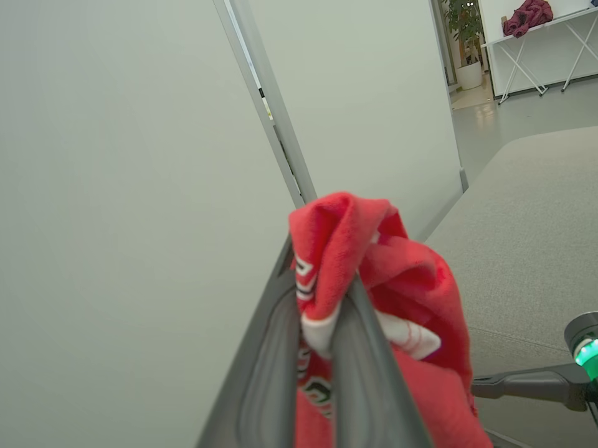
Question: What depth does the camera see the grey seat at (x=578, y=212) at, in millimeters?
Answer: The camera is 608 mm from the grey seat at (x=578, y=212).

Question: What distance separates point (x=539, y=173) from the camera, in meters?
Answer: Point (x=539, y=173) sits about 0.83 m away.

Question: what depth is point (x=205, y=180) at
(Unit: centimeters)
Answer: 66 cm from the camera.

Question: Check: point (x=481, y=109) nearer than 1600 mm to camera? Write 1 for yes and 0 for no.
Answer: 0

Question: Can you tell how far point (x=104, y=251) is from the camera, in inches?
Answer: Estimated at 22 in.

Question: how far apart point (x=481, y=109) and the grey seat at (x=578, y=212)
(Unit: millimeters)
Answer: Best guess: 3537 mm.

